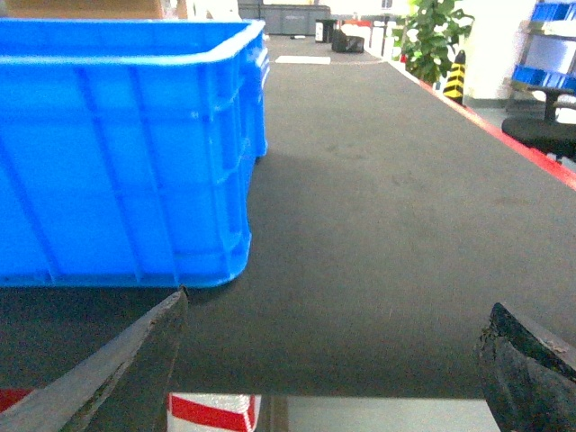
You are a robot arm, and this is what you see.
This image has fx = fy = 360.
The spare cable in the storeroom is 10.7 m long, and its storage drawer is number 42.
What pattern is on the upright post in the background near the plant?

Black and yellow stripes

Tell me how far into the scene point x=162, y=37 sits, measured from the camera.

0.470 m

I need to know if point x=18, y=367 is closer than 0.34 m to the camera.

Yes

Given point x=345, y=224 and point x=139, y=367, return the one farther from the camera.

Point x=345, y=224

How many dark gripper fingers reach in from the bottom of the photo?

Two

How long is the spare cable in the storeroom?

The spare cable is 10.7 m long.

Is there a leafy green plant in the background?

Yes

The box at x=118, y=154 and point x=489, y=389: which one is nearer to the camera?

Point x=489, y=389

